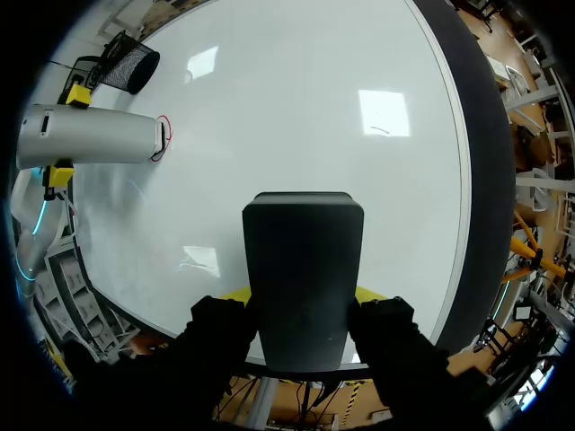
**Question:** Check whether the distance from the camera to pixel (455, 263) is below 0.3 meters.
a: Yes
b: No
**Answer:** a: Yes

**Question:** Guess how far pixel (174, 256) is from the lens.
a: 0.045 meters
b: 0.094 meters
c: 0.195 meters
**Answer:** c: 0.195 meters

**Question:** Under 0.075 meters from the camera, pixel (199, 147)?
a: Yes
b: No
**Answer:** b: No

